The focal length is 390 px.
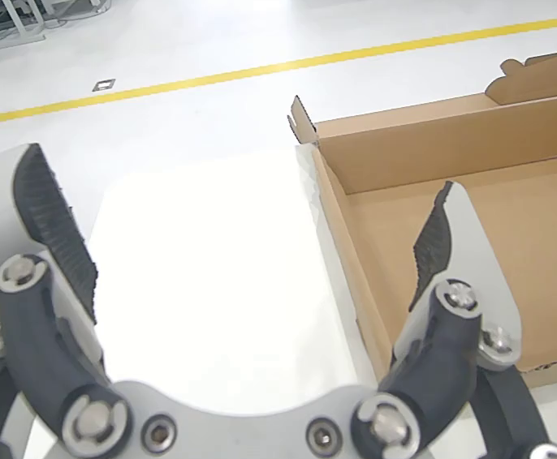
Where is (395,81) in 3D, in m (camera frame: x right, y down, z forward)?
(0.555, -0.696, 1.801)

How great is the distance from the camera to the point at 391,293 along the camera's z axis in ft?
1.10

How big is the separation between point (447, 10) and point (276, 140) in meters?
1.49

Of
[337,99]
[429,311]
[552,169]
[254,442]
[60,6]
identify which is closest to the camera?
[254,442]

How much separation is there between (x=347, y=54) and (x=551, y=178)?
72.49 inches

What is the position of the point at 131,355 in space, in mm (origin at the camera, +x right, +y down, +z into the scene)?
(-120, 103, 324)

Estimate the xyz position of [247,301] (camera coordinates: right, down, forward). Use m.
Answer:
(-0.027, 0.062, 0.351)

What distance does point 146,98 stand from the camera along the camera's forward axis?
1.97m

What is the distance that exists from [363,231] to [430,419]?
0.32 meters

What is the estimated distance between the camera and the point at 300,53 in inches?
81.73

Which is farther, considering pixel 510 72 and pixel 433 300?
pixel 510 72

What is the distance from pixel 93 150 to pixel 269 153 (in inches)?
60.80

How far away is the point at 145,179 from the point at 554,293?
41.9 centimetres

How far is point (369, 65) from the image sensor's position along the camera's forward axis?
1.91 m

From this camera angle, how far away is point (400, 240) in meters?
0.37

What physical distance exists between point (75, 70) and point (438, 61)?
7.139 feet

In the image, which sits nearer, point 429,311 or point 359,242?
point 429,311

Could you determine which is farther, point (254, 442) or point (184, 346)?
point (184, 346)

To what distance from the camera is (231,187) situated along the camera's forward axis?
0.44 meters

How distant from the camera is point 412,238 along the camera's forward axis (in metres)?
0.37

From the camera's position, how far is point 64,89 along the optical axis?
2163mm

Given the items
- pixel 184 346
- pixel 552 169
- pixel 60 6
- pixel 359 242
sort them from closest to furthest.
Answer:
pixel 184 346 < pixel 359 242 < pixel 552 169 < pixel 60 6

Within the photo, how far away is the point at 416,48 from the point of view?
1.96m
